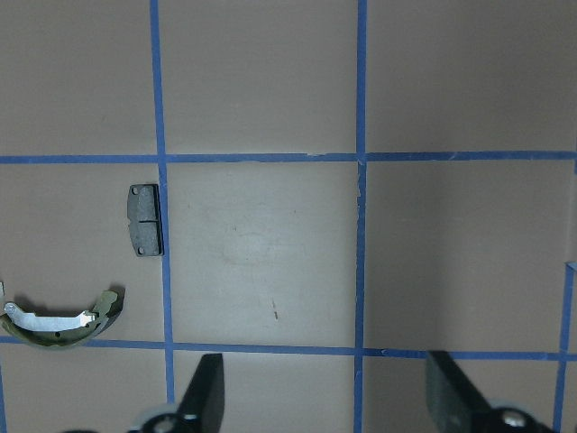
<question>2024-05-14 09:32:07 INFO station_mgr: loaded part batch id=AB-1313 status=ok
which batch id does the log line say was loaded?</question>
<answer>The loaded batch id is AB-1313.</answer>
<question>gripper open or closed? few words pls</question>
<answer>It's open.</answer>
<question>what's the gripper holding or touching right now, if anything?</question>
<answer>The gripper isn't holding anything.</answer>
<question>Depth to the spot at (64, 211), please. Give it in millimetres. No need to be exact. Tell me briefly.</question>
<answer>It's roughly 524 millimetres from the lens.</answer>
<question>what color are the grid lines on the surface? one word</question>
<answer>Blue</answer>
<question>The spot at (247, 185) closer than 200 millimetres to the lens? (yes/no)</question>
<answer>no</answer>
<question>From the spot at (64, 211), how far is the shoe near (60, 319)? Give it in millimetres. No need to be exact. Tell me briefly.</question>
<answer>Around 135 millimetres.</answer>
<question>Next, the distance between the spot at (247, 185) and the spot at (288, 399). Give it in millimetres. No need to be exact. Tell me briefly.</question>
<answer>275 millimetres or so.</answer>
